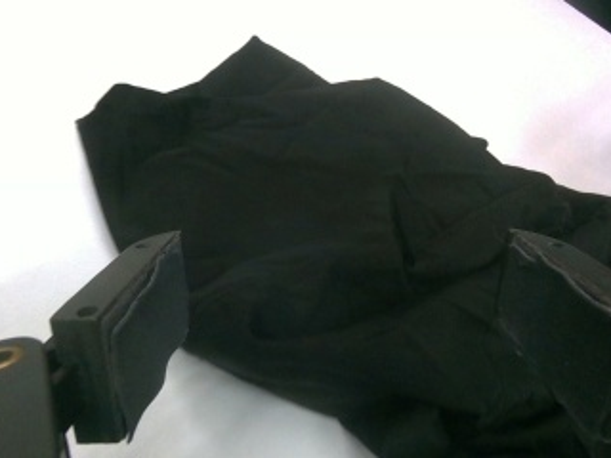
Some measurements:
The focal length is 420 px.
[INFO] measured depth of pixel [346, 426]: 14.8 centimetres
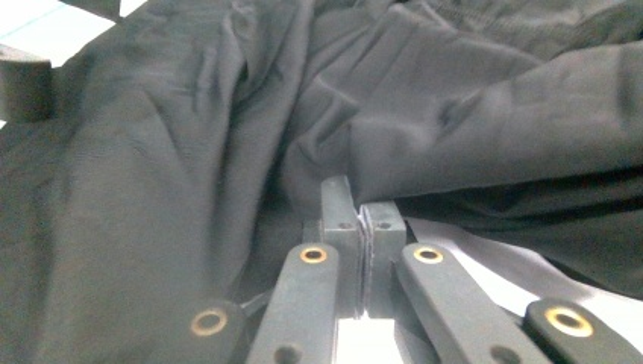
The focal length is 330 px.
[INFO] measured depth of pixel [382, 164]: 11.5 centimetres
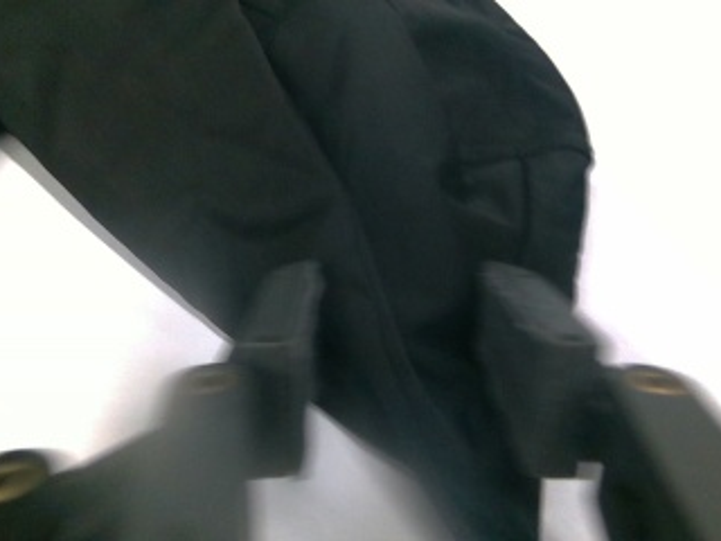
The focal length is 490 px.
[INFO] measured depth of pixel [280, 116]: 12.0 centimetres
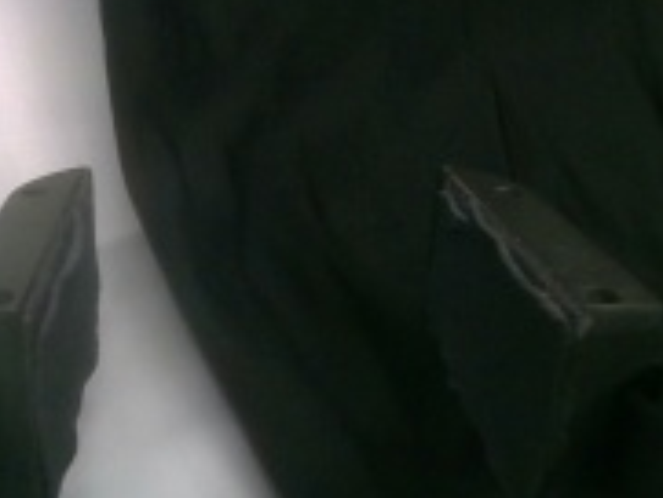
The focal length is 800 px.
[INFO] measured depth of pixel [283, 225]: 12.5 centimetres
